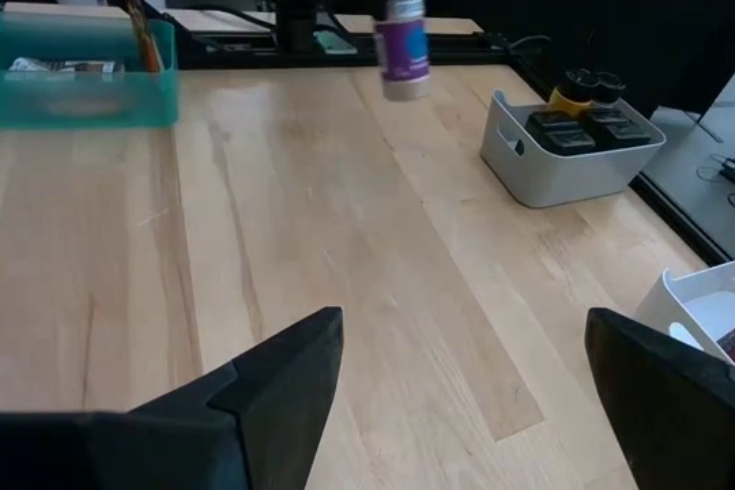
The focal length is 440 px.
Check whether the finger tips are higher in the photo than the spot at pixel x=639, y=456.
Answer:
Yes.
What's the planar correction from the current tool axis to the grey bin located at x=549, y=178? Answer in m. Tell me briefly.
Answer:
You'd move 0.127 m right and 0.045 m down.
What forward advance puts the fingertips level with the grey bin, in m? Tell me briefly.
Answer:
About 0.388 m along the axis.
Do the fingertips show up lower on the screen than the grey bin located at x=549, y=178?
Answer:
Yes.
